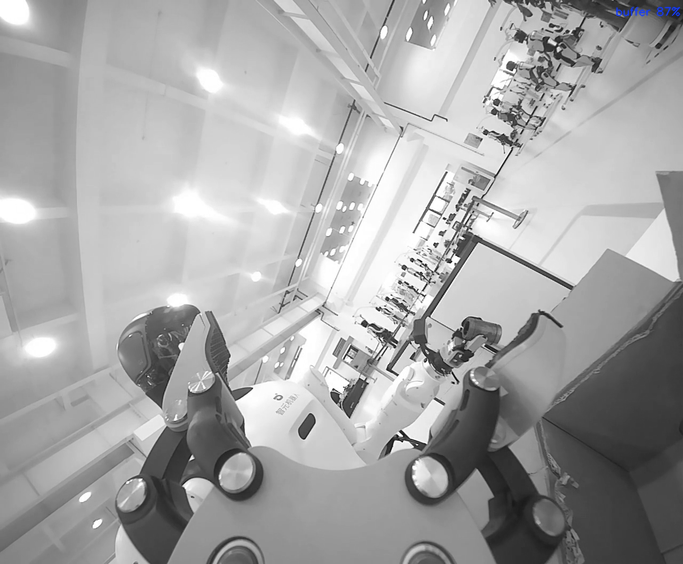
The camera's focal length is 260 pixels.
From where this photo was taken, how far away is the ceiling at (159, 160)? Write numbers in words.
Two hundred sixty-one centimetres.
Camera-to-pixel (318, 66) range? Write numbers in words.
Three hundred seventy-nine centimetres.
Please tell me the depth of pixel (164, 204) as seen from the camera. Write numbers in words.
Two hundred eighty-two centimetres.
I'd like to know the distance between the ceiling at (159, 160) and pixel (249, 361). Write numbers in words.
Three hundred fifty-three centimetres.
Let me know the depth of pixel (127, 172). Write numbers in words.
Two hundred forty-one centimetres.
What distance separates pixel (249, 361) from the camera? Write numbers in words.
Four hundred sixty-eight centimetres.
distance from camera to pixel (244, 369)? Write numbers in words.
Four hundred fifty-four centimetres.
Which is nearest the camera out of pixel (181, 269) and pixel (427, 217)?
Pixel (181, 269).
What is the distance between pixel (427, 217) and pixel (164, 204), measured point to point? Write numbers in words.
Four hundred sixty centimetres.
